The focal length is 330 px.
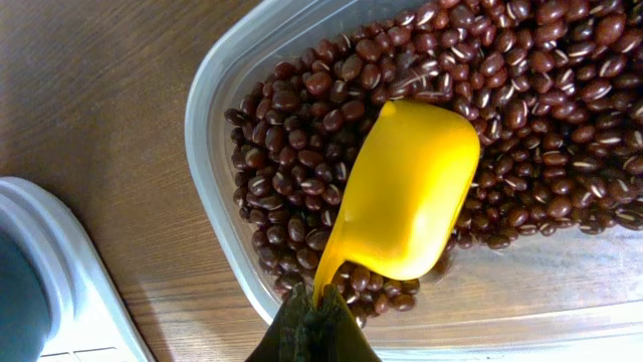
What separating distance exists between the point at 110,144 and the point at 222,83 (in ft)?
0.39

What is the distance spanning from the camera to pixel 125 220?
24.9 centimetres

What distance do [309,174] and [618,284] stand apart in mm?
141

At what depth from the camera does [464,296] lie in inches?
6.51

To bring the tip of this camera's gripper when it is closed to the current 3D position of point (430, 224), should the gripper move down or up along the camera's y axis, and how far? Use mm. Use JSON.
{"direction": "up", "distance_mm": 21}

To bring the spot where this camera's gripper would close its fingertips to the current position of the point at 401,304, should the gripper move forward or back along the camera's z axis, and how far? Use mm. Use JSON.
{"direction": "forward", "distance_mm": 34}

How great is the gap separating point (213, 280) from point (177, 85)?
0.13m

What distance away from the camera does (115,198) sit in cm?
24.7

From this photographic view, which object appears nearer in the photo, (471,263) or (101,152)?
(471,263)

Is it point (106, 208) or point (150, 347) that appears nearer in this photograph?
point (106, 208)

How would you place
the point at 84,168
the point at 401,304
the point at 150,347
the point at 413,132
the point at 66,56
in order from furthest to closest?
the point at 150,347 > the point at 84,168 > the point at 66,56 > the point at 401,304 > the point at 413,132

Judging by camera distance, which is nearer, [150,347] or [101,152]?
[101,152]

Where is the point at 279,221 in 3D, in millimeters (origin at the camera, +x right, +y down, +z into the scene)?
(-16, 17, 136)

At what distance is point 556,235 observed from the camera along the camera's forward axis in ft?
0.47

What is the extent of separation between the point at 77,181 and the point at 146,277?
94mm

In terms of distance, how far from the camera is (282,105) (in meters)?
0.13

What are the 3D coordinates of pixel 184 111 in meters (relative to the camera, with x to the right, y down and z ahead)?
(-0.083, -0.043, 0.202)

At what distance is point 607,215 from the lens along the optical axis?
4.42 inches

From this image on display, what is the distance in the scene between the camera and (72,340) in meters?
0.28

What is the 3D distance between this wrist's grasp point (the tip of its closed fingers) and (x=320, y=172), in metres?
0.05

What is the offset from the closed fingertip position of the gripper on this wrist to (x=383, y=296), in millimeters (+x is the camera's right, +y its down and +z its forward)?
(26, 11, 33)

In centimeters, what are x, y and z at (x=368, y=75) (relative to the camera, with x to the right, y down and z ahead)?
(1.8, -3.8, 11.7)

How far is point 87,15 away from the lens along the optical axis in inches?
8.32

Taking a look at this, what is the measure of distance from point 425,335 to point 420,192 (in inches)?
4.58

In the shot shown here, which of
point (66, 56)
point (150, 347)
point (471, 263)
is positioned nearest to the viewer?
point (471, 263)

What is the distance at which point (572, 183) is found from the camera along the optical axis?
0.12 m

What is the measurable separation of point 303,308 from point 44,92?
284 millimetres
